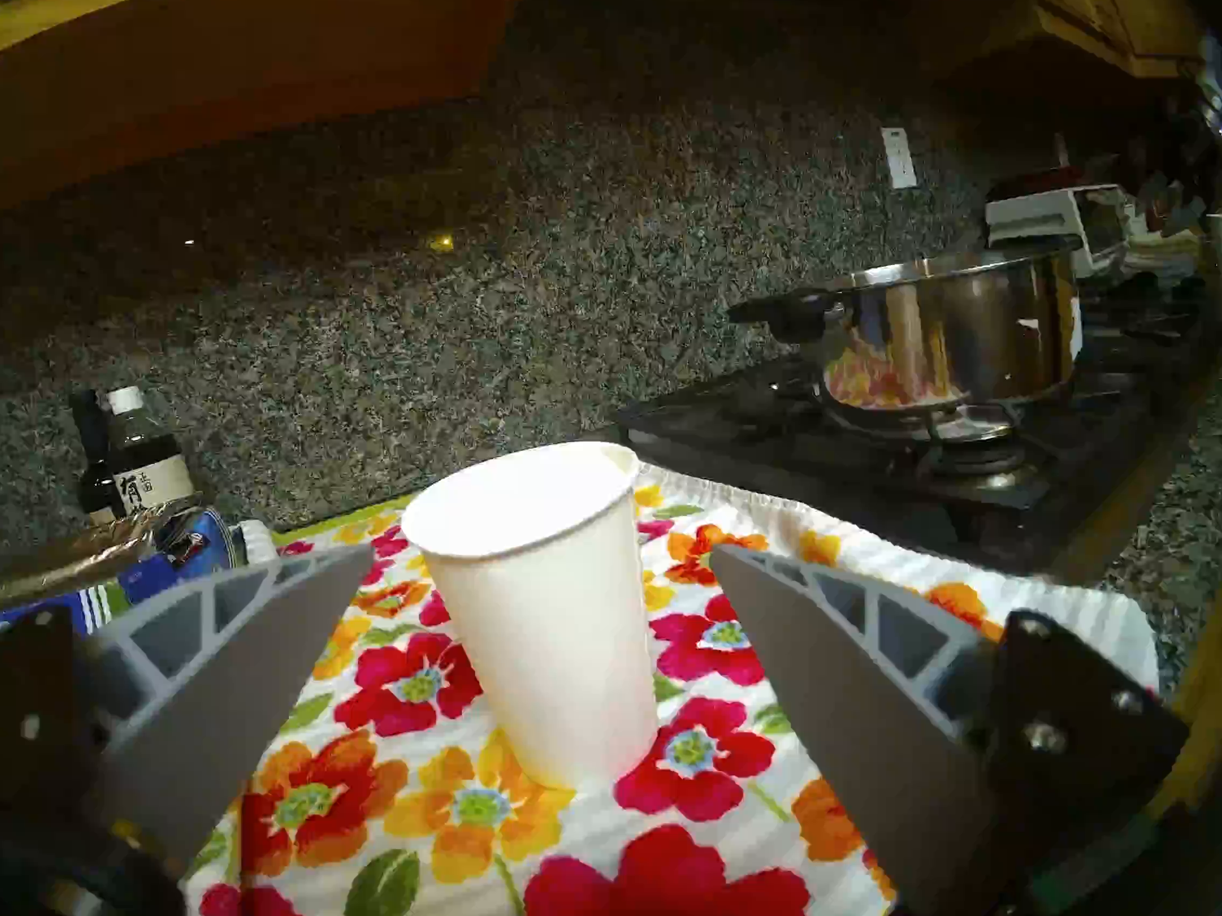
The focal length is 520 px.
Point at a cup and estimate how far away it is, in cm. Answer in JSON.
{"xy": [546, 637], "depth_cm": 15.2}
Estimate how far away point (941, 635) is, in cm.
6.3
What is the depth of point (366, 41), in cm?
46.4
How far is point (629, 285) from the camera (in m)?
0.715
